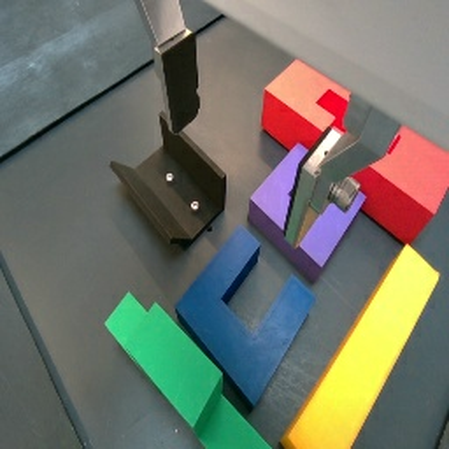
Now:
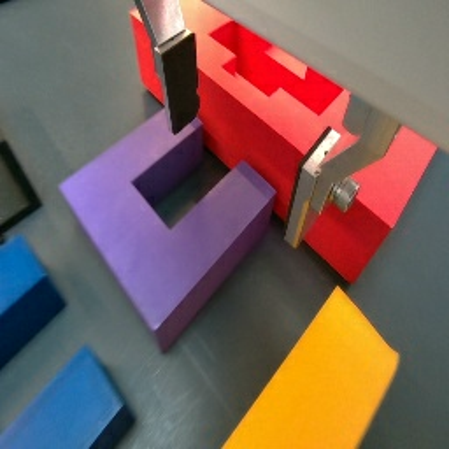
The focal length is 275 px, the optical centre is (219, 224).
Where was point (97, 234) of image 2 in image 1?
[279, 223]
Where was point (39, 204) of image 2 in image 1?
[223, 209]
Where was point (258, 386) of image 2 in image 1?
[365, 296]
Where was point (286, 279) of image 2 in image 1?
[371, 244]
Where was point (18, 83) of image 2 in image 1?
hidden
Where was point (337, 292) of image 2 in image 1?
[408, 245]
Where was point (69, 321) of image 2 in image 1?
[261, 270]
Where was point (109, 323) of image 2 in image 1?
[282, 270]
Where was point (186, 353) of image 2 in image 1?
[326, 282]
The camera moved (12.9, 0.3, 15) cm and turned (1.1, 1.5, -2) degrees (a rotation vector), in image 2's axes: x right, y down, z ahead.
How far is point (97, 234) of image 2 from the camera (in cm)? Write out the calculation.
Match in image 1: (279, 223)
Lens distortion: small
With the camera's turn undone = (279, 223) rotated by (-1.1, -1.5, 2) degrees = (271, 230)
Disparity in x = 271 - 97 = 174 px
Pixels from centre = 271 - 219 = 52 px
Depth = (focal length * move right - pixels from centre * move ahead) / disparity = (275 * 12.9 - 52 * 15) / 174 = (3547.5 - 780) / 174 = 2767.5 / 174 = 15.9 cm
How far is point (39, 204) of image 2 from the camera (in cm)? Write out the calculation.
Match in image 1: (223, 209)
Lens distortion: small, but non-square pixels can throw off triangulation
Depth by eye ≈ 19.9 cm
